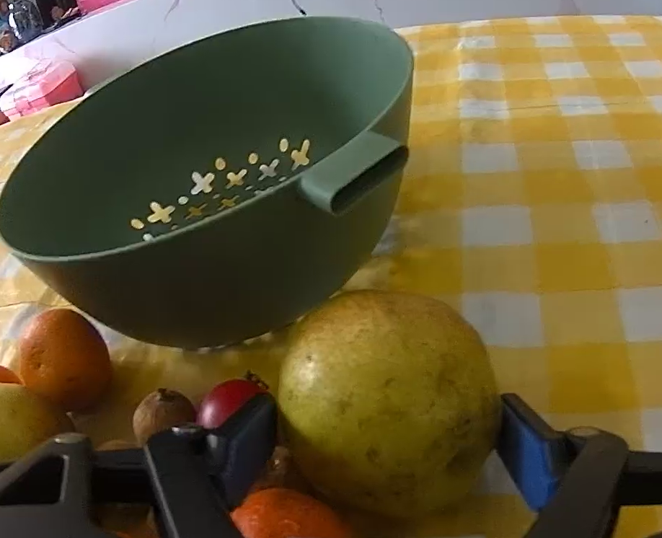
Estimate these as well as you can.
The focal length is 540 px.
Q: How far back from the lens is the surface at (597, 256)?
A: It's 0.211 m away.
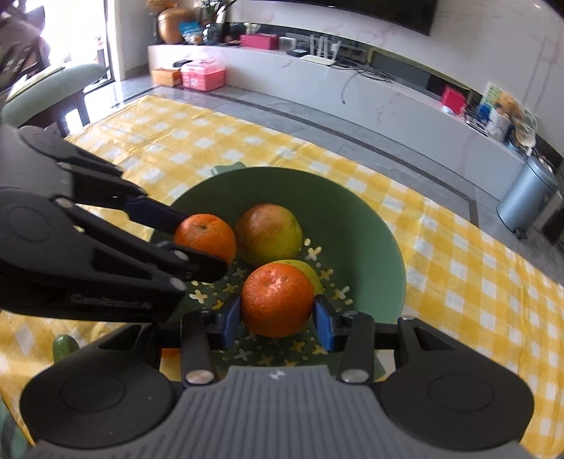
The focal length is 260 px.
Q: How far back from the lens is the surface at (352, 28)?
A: It's 1.226 m away.
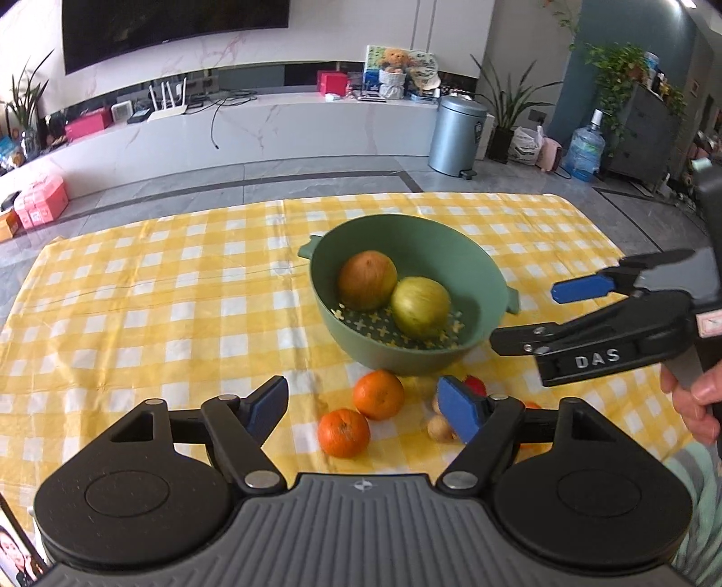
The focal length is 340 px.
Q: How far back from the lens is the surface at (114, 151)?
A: It's 1.196 m away.
